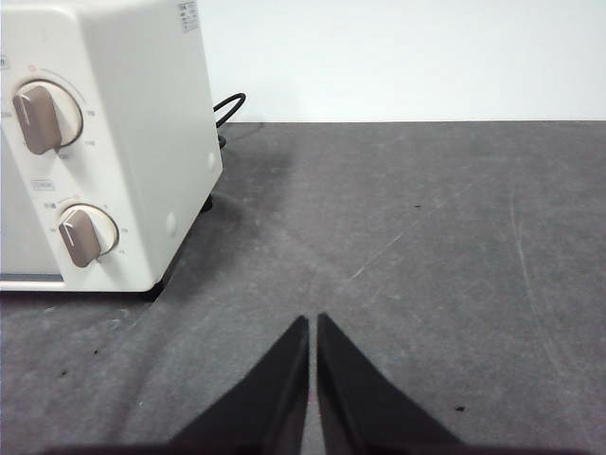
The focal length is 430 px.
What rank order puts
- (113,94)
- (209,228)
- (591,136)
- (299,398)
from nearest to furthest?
1. (299,398)
2. (113,94)
3. (209,228)
4. (591,136)

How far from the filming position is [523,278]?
341 mm

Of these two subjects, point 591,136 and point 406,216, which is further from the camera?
point 591,136

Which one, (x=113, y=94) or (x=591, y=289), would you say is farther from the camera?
(x=591, y=289)

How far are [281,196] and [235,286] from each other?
6.21 inches

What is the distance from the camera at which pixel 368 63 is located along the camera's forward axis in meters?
0.636

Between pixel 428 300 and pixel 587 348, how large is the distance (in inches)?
4.07

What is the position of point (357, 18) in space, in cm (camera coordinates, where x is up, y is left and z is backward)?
(29.3, -6.6, -60.4)

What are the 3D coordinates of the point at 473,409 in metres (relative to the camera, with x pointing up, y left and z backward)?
(-0.103, -0.092, -0.242)

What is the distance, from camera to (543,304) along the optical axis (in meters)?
0.314

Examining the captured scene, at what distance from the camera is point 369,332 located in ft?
0.968

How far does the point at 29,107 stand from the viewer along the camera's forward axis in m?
0.221

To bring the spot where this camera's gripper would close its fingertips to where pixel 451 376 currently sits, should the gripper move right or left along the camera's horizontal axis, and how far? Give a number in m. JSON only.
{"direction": "right", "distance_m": 0.085}

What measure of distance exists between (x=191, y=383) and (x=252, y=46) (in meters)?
0.515

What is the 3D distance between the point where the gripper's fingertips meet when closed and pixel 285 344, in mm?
23

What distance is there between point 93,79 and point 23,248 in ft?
0.453

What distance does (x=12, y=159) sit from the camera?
252 millimetres

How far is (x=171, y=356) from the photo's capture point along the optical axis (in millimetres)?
283

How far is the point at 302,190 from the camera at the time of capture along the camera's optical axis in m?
0.488

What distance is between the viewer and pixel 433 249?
378 mm

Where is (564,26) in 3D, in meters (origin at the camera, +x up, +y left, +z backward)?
(0.279, -0.354, -0.595)

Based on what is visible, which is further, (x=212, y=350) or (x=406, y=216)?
(x=406, y=216)

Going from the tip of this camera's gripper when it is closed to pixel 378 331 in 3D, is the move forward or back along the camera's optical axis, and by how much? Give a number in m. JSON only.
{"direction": "forward", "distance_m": 0.173}

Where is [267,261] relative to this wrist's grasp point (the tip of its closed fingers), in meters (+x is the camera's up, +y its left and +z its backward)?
(-0.001, 0.039, -0.249)

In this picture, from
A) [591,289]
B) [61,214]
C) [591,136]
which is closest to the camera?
[61,214]

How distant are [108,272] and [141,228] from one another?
4.3 cm

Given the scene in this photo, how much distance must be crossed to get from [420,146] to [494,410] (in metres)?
0.417
